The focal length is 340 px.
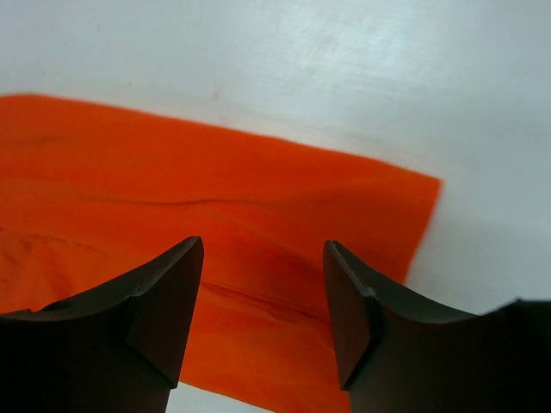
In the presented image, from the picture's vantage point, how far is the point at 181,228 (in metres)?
0.244

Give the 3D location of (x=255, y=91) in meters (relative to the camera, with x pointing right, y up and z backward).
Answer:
(-0.013, 0.077, -0.214)

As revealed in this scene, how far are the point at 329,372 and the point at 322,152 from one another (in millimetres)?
148

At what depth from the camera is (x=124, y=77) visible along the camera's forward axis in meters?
0.235

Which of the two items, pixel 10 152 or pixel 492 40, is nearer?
pixel 492 40

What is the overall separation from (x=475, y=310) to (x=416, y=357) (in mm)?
184

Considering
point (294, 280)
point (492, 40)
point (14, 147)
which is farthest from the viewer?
point (14, 147)

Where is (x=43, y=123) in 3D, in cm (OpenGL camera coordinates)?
(-17.7, 6.7, -25.4)

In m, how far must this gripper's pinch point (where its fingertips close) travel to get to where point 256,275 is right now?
0.093

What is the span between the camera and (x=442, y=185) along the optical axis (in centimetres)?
19.8

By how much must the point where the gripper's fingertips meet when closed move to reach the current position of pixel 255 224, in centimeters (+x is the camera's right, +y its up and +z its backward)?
(-0.8, 0.8, -7.9)

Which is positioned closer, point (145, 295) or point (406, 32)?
point (145, 295)

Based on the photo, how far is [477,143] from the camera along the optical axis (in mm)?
189

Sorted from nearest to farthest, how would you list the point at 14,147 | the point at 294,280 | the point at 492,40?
the point at 492,40, the point at 294,280, the point at 14,147

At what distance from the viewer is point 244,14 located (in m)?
0.206

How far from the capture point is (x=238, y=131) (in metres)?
0.222

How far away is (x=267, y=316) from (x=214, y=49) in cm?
18.3

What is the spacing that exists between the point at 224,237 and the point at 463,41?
0.187 m

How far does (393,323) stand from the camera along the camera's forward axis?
0.069 metres

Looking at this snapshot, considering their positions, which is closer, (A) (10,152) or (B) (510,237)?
(B) (510,237)

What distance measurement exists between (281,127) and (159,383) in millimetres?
159

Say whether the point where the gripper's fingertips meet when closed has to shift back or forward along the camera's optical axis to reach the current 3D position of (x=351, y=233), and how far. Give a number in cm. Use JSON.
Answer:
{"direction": "forward", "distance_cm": 6.7}

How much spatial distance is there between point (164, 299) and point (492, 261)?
0.189 m

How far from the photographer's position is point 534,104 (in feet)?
0.586

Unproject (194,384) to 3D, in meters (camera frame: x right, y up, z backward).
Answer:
(-0.064, -0.135, -0.262)

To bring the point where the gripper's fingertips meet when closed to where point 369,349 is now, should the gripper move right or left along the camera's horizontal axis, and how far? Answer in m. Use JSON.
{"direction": "right", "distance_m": 0.030}

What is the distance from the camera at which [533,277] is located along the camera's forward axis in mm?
196
